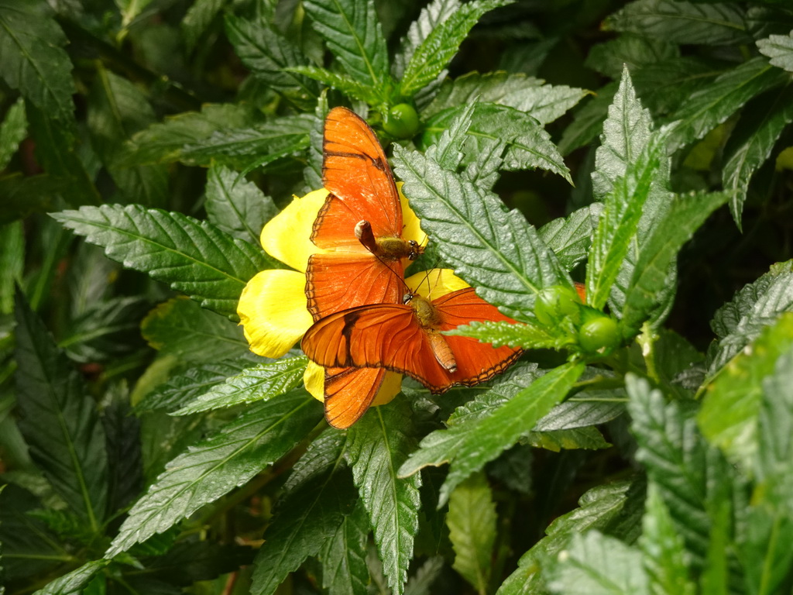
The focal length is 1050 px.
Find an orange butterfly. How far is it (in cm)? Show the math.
Position in the image: (355, 250)
Endpoints: (348, 426), (358, 117)
Size in pixels = √((358 - 348)² + (426 - 117)²) = 309 px
True size ≈ 7.7 cm
Distance = focal length × true size / size in pixels = 1050 × 7.7 / 309 = 26.2 cm
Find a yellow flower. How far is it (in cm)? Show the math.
Position in the image: (286, 289)
Endpoints: (307, 389), (315, 190)
Size in pixels = √((315 - 307)² + (389 - 190)²) = 199 px
True size ≈ 5.0 cm
Distance = focal length × true size / size in pixels = 1050 × 5.0 / 199 = 26.4 cm
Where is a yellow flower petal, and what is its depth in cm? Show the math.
Position in the image: (320, 384)
Endpoints: (303, 379), (401, 389)
Size in pixels = √((401 - 303)² + (389 - 379)²) = 99 px
True size ≈ 2.4 cm
Distance = focal length × true size / size in pixels = 1050 × 2.4 / 99 = 25.5 cm
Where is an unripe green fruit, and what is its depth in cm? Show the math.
Position in the image: (557, 304)
Endpoints: (534, 308), (580, 300)
Size in pixels = √((580 - 534)² + (308 - 300)²) = 47 px
True size ≈ 1.0 cm
Distance = focal length × true size / size in pixels = 1050 × 1.0 / 47 = 22.3 cm
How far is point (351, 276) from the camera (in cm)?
26.0
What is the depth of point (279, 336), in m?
0.262
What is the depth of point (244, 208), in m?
0.306
